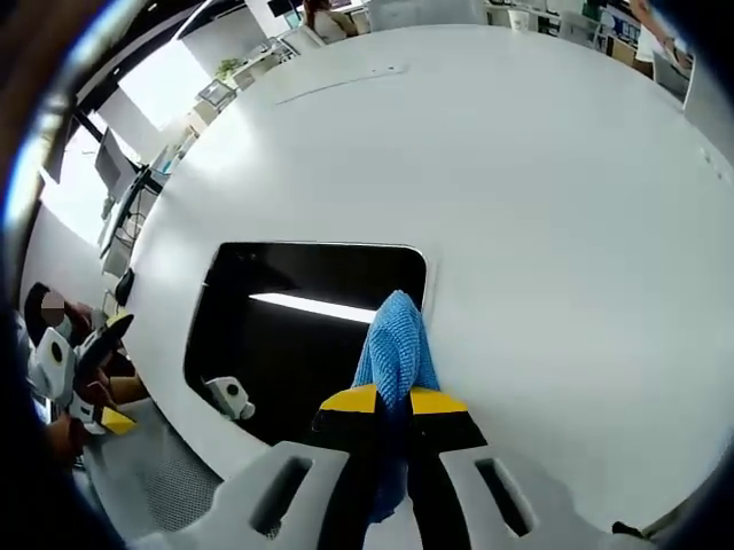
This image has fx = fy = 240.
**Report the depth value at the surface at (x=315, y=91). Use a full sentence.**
The camera is separated from the surface at (x=315, y=91) by 13.2 inches.

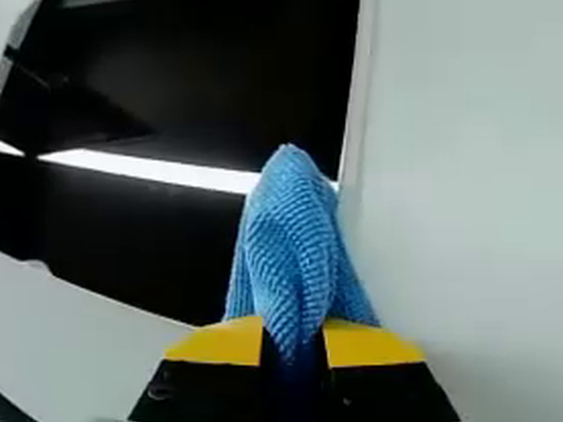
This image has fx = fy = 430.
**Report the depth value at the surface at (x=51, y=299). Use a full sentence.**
The camera is separated from the surface at (x=51, y=299) by 7.0 inches.

